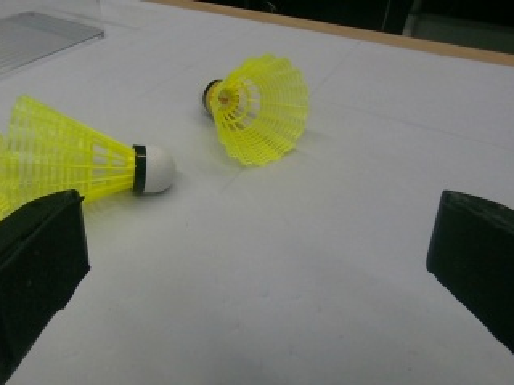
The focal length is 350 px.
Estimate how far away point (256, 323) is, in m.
0.146
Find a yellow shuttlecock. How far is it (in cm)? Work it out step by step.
Location: (254, 101)
Opposite edges: (241, 66), (283, 154)
Size in the image = √((283 - 241)² + (154 - 66)²) = 98 px
Actual size ≈ 6.1 cm
Distance = focal length × actual size / size in the image = 350 × 6.1 / 98 = 21.8 cm
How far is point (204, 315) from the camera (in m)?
0.148
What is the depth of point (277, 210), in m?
0.192
